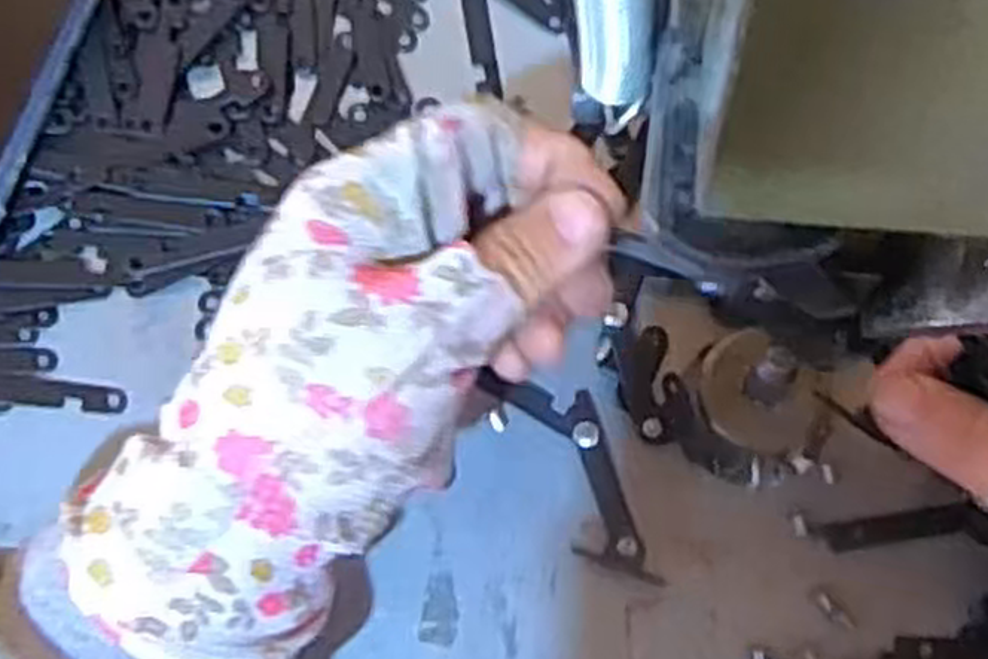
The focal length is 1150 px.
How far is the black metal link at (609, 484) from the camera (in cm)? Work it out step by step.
Edge pixels: (590, 392), (625, 572)
True size ≈ 5.6 cm
Size in the image = √((625 - 590)² + (572 - 392)²) = 183 px
Depth = focal length × true size / size in the image = 1150 × 5.6 / 183 = 35.2 cm
